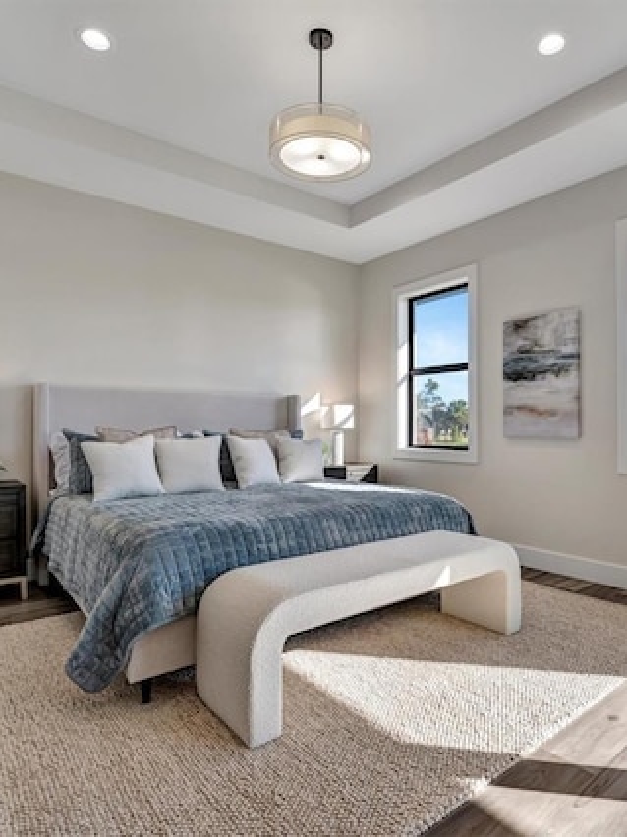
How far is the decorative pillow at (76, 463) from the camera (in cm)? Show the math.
Edge pixels: (72, 430), (72, 495)
True span ≈ 40.6 cm
Apparent span = 495 - 430 = 65 px
Focal length ≈ 550 px
Distance from the camera = focal length * true span / apparent span = 550 * 40.6 / 65 = 343.5 cm
